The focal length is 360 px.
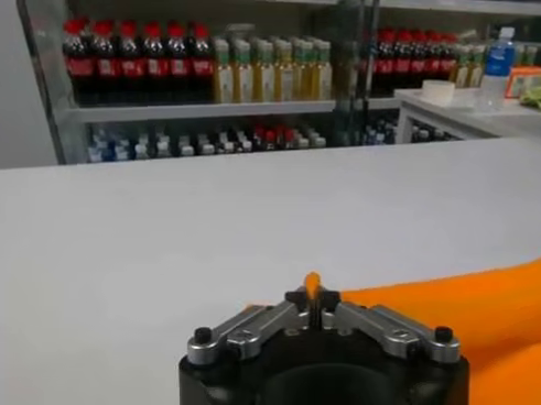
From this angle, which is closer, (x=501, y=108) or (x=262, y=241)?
(x=262, y=241)

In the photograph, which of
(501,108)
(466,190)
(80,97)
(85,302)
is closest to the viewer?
(85,302)

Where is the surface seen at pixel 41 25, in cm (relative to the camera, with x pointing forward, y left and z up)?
(99.3, 60.5, 46.7)

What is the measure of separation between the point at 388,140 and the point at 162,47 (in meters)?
0.92

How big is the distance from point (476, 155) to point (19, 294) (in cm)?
65.0

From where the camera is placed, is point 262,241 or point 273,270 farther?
point 262,241

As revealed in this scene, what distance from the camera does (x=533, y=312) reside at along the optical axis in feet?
0.84

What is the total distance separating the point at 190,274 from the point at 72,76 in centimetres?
104.2

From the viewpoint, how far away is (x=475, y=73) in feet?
4.73

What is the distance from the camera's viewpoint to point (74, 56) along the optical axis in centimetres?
108.0

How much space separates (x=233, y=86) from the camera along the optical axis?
122.5cm

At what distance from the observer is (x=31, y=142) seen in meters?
1.48

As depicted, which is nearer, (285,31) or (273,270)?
(273,270)

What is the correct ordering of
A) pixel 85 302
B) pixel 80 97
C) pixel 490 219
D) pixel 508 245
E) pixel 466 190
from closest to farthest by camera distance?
1. pixel 85 302
2. pixel 508 245
3. pixel 490 219
4. pixel 466 190
5. pixel 80 97

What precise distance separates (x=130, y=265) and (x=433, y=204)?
1.155 ft

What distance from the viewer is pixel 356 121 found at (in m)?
1.27

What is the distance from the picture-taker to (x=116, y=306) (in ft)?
0.93

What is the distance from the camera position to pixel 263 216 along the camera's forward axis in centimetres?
41.1

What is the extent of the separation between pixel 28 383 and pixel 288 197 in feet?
1.01

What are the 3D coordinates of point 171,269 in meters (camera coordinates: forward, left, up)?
(0.327, 0.088, -0.059)

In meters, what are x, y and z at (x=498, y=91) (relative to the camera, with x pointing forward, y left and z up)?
(0.932, -0.606, 0.293)

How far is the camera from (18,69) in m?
1.39

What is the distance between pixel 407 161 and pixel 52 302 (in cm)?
50.4
